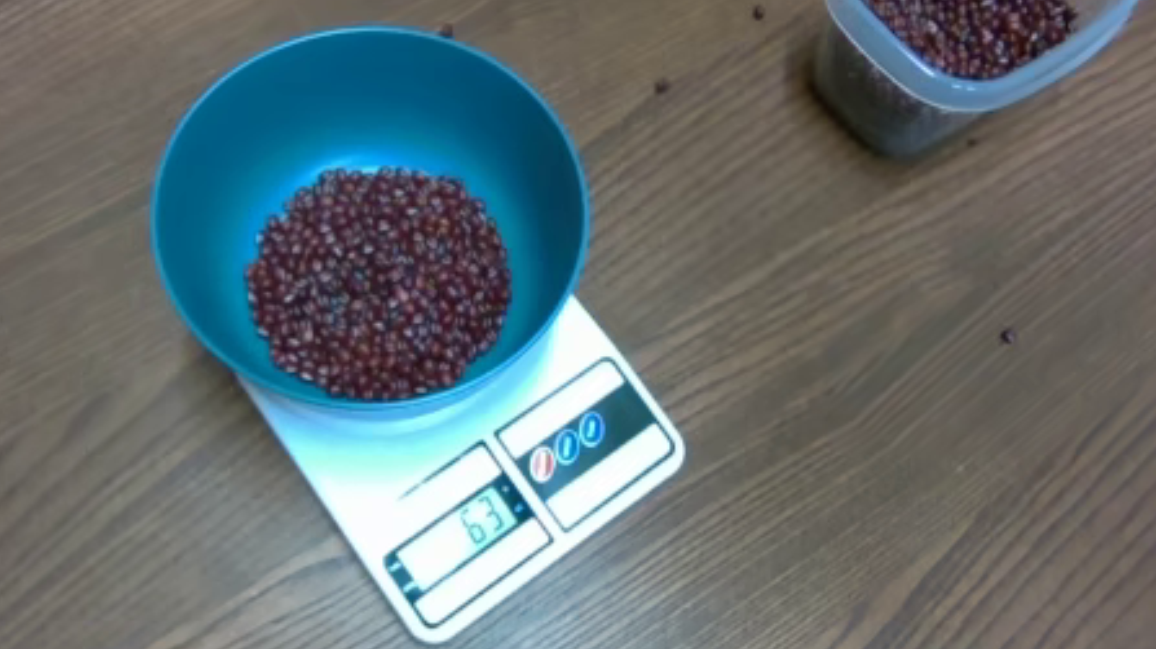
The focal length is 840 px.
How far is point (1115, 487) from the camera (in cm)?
41.8
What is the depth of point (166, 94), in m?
0.452
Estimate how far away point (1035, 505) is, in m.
0.412
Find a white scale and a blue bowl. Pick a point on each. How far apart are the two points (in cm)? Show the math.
White scale: pixel (464, 489), depth ≈ 37.4 cm
Blue bowl: pixel (368, 96), depth ≈ 36.9 cm
Gap across the image ≈ 17.8 cm
Depth gap = 37.4 − 36.9 = 0.5 cm
Total distance = √(gap across the image² + depth gap²) = √(17.8² + 0.5²) = 17.8 cm
